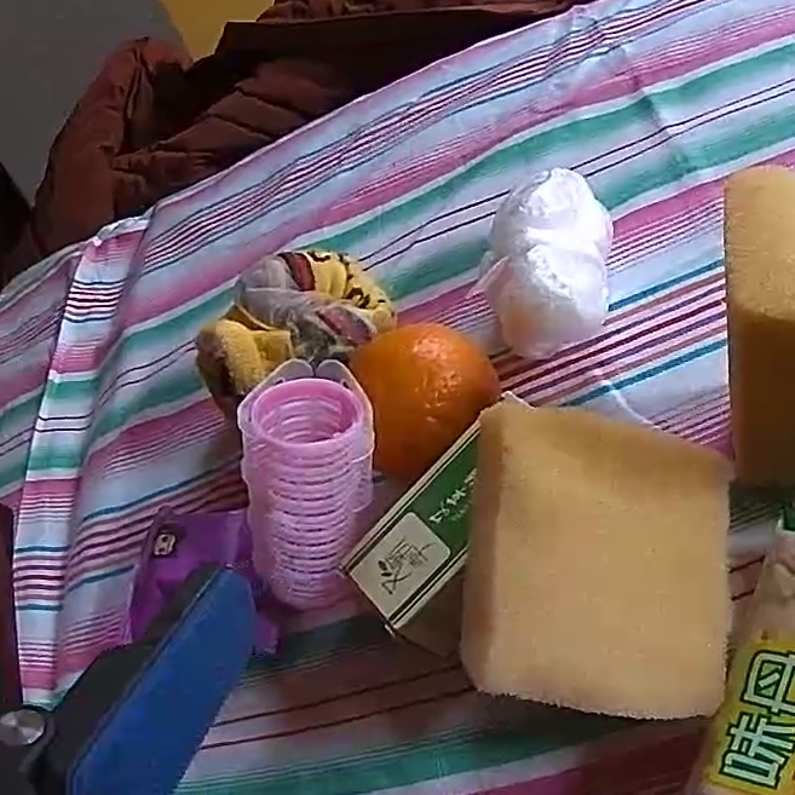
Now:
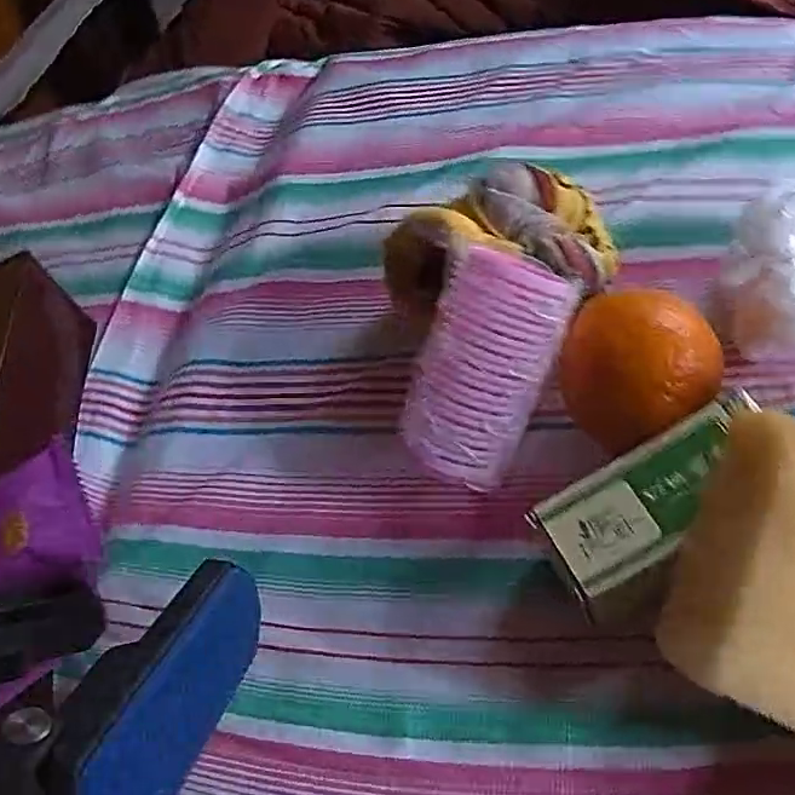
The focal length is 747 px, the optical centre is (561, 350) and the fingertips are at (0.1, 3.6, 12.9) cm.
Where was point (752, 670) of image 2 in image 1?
[532, 663]
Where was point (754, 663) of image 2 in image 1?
[532, 655]
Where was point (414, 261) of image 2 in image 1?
[215, 375]
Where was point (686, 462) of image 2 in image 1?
[465, 477]
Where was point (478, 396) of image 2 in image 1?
[292, 475]
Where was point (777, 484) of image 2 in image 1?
[504, 471]
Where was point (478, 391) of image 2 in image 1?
[291, 472]
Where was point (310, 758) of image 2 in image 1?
out of view
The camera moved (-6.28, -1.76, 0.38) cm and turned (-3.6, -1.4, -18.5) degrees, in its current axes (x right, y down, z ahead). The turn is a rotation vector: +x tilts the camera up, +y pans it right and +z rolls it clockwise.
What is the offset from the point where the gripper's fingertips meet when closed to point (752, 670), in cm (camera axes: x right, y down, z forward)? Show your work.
In image 1: (532, 663)
Lens distortion: too large to triangulate
Estimated depth ≈ 14.6 cm
Right of the camera ≈ 4.1 cm
Down from the camera ≈ 6.9 cm
Offset = (right, down, depth) - fingertips = (4.1, 6.9, 14.6) - (0.1, 3.6, 12.9) = (4.0, 3.3, 1.7) cm
Would the fingertips close on that exact spot? no
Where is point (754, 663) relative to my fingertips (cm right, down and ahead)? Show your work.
In image 1: (532, 655)
Lens distortion: too large to triangulate
Estimated depth ≈ 14.6 cm
Right of the camera ≈ 4.1 cm
Down from the camera ≈ 6.7 cm
Offset = (right, down, depth) - fingertips = (4.1, 6.7, 14.6) - (0.1, 3.6, 12.9) = (4.0, 3.1, 1.7) cm
Would the fingertips close on that exact spot? no
